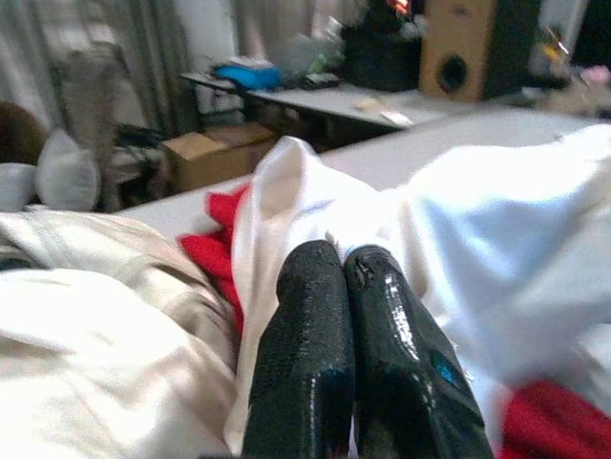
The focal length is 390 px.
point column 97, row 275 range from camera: 19.1 cm
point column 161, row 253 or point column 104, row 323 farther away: Point column 161, row 253
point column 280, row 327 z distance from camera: 6.5 cm
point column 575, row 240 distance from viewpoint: 15.1 cm
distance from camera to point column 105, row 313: 17.6 cm
